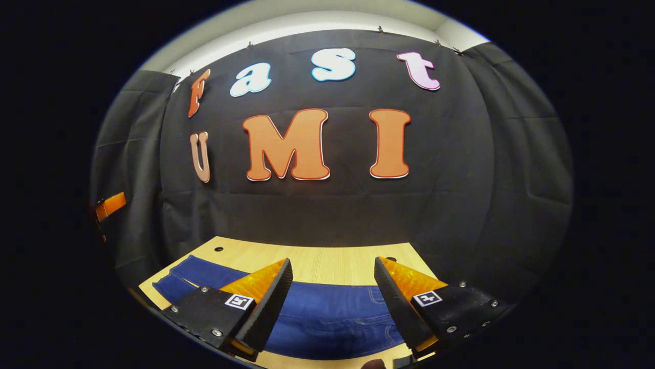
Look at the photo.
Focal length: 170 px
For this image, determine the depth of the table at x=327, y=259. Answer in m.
0.591 metres

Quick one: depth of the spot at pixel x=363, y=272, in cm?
49.5 centimetres

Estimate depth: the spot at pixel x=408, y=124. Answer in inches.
20.6 inches

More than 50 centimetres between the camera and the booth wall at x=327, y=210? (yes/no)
Yes

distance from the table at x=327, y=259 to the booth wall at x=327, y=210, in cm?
22.3 centimetres

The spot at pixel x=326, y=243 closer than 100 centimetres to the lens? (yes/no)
Yes

